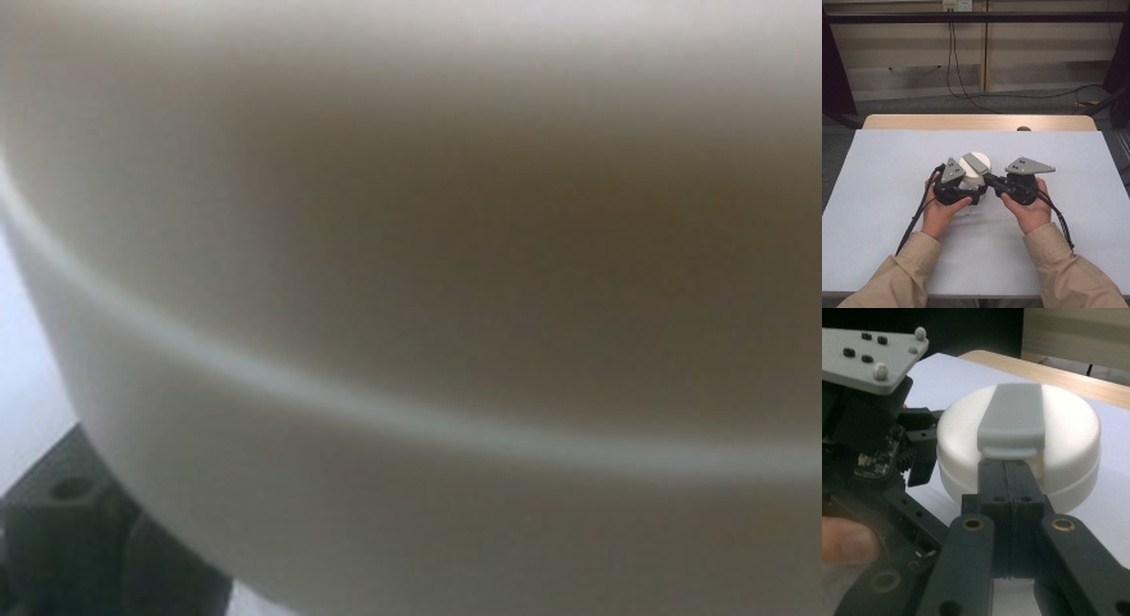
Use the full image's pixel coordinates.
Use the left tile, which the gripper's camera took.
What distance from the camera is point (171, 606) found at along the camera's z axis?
0.268 feet

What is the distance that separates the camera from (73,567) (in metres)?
0.07

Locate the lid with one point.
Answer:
[646, 246]

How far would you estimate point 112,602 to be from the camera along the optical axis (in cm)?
7.3

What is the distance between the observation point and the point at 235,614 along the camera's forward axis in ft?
0.43

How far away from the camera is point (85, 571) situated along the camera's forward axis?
0.07 meters
